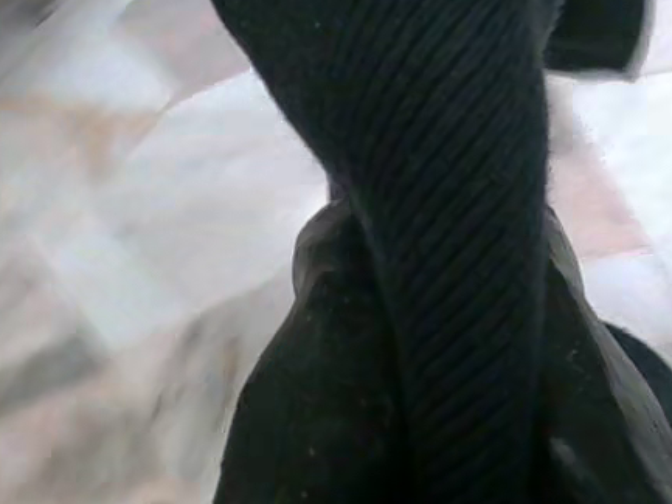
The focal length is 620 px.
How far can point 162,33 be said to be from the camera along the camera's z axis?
0.885 m

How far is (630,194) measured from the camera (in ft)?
2.311

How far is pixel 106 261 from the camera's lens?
2.685ft

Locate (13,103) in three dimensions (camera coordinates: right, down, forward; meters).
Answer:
(-0.460, -0.213, 0.899)

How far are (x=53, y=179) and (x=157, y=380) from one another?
0.317 metres

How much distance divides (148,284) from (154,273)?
0.050 ft

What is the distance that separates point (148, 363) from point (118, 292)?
0.101 m

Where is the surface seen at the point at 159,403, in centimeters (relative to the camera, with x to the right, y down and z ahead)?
(-20.9, 17.9, 76.1)

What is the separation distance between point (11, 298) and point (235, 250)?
0.991 feet

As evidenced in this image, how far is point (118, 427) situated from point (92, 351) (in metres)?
0.100

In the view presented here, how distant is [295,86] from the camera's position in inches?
2.39

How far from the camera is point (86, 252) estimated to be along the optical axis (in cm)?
82.6

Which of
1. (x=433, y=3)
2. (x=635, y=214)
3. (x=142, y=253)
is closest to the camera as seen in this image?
(x=433, y=3)

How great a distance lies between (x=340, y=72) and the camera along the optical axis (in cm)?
5.7

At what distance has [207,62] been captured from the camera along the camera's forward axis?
86.0 centimetres

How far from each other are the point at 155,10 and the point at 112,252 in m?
0.360

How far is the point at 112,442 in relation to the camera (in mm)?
764

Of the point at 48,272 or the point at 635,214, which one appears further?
the point at 48,272

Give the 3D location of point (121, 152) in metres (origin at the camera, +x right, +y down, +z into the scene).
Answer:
(-0.289, -0.134, 0.850)

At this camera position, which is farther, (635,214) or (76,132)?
(76,132)

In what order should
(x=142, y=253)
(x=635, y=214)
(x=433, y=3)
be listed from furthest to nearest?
(x=142, y=253) → (x=635, y=214) → (x=433, y=3)

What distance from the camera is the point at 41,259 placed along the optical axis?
0.834 meters

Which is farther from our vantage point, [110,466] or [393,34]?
[110,466]
